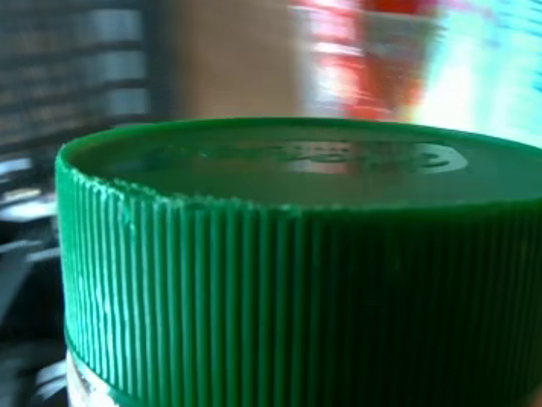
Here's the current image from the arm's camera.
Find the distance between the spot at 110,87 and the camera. 464 mm
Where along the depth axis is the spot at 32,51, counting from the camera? 413 mm
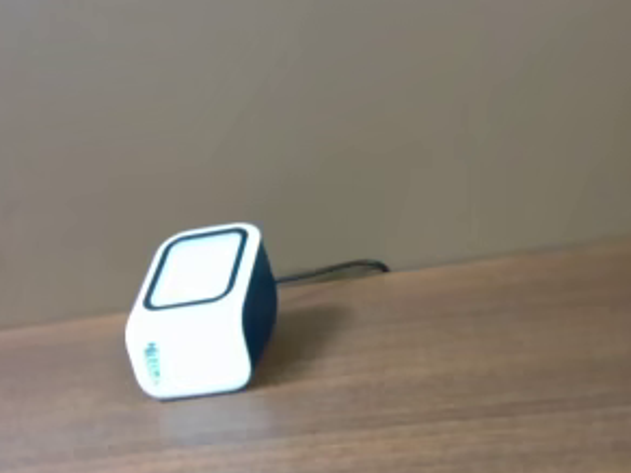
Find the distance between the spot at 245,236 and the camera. 566 mm
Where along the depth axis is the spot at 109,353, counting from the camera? 638 mm
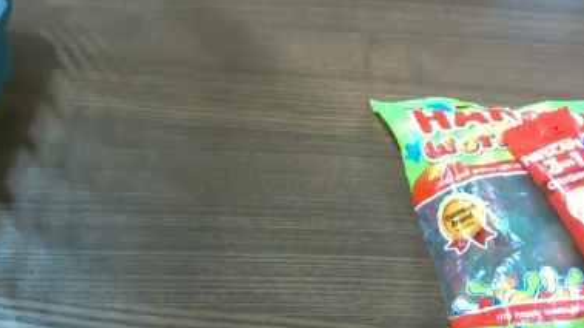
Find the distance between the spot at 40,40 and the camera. 335 mm
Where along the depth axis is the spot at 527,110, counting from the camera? 307 mm
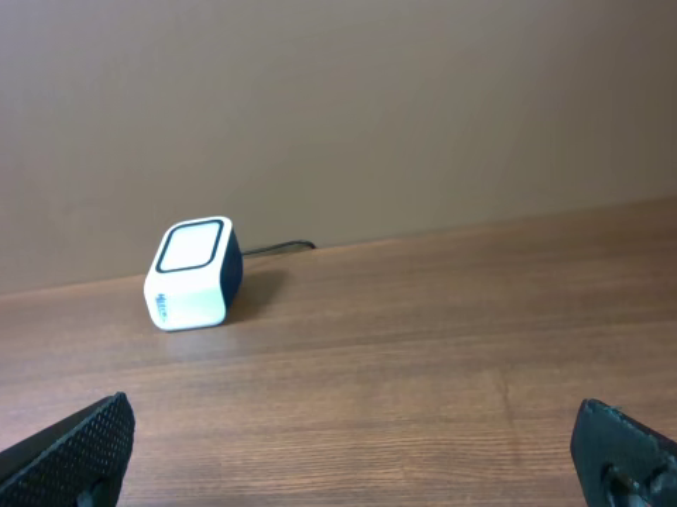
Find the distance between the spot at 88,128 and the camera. 595 mm
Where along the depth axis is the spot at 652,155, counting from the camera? 547 mm
